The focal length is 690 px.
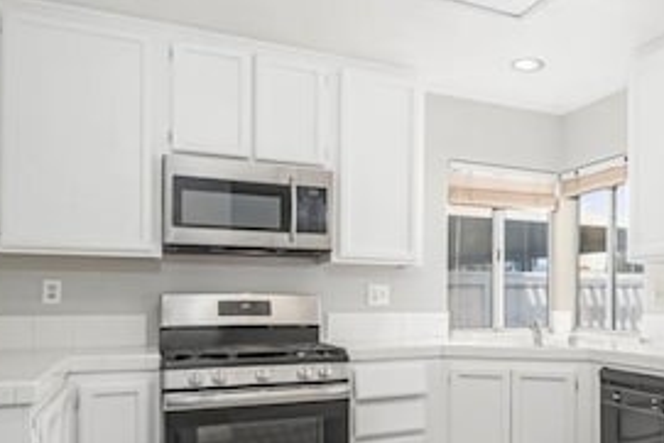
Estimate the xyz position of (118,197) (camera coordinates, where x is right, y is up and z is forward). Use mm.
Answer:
(-857, 81, 3308)

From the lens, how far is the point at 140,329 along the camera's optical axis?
3.54 meters

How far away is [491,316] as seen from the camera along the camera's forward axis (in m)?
4.28

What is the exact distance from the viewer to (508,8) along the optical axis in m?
2.90

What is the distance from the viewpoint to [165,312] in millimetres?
3436

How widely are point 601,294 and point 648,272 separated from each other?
0.57 m

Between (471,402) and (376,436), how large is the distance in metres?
0.49

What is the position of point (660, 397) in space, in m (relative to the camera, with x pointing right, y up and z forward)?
(1.32, -0.71, 2.50)

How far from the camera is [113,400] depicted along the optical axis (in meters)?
2.97

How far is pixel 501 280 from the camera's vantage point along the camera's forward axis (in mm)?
4316

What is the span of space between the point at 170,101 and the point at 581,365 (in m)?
2.21

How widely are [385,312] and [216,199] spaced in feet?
3.71

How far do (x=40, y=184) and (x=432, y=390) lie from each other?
6.19 feet

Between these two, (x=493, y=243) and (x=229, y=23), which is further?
(x=493, y=243)

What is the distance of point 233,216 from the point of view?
132 inches

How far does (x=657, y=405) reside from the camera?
8.25ft

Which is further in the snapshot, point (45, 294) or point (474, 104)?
point (474, 104)

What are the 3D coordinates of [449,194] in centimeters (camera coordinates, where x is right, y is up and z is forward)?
(75, 17, 428)

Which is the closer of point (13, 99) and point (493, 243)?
point (13, 99)

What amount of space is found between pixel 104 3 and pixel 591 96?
2.54 meters

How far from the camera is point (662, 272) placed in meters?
3.39
